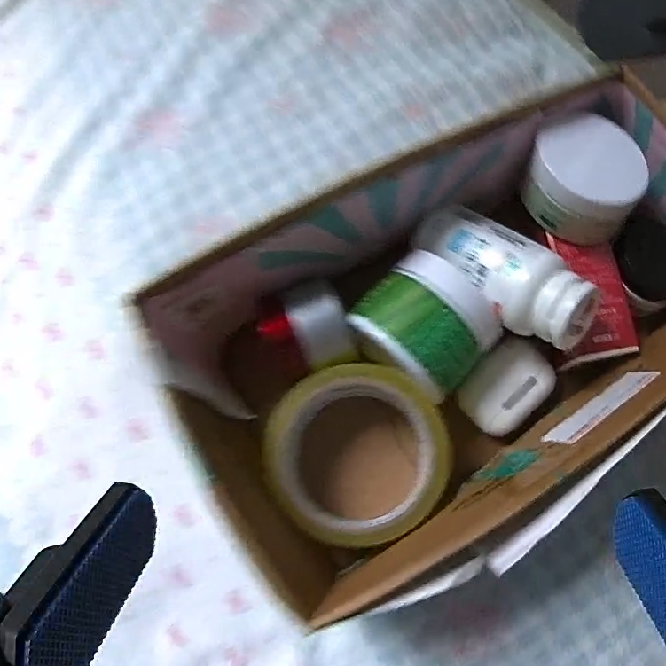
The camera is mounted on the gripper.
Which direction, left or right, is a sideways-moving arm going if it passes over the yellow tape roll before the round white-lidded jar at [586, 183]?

right

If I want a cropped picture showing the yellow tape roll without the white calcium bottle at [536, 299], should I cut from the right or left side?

right

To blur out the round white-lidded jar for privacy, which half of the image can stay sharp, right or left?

left

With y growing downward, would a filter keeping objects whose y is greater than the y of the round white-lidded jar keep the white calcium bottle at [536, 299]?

yes

